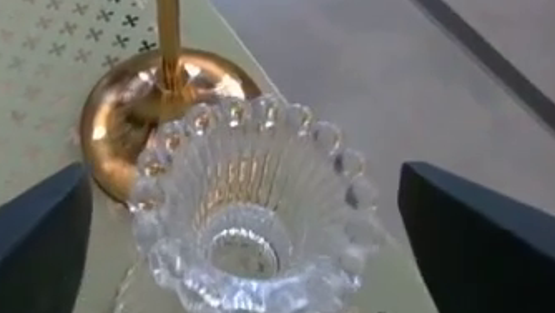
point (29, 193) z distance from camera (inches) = 3.3
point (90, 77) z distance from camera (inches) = 7.7
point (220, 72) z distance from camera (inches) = 7.3
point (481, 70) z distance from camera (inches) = 61.8
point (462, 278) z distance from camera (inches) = 3.7
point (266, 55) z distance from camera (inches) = 58.4
